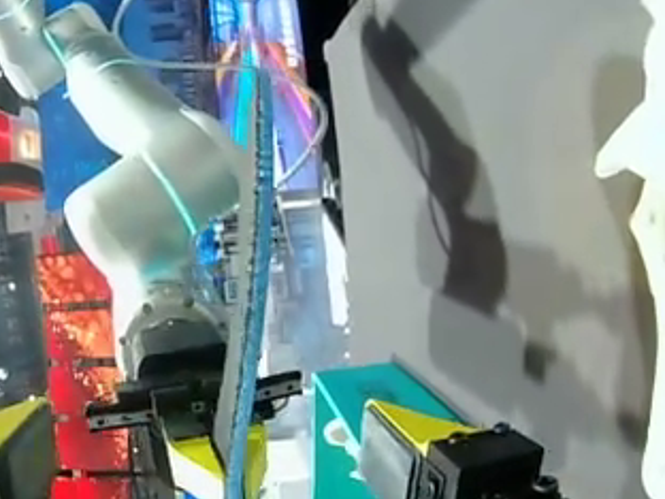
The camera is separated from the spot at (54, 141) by 2020 mm.
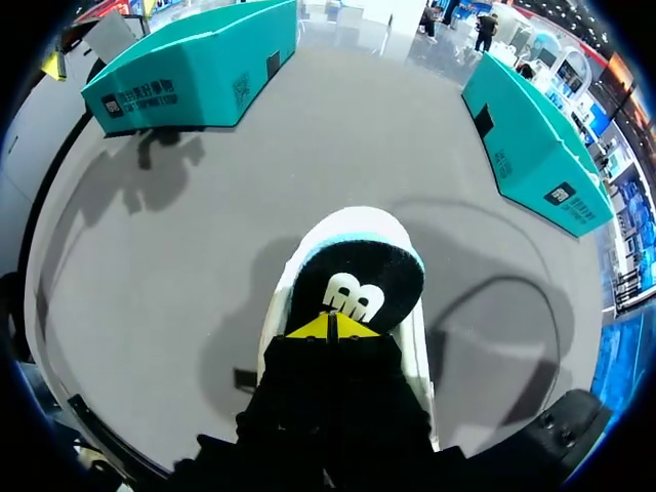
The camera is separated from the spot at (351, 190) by 225 mm.
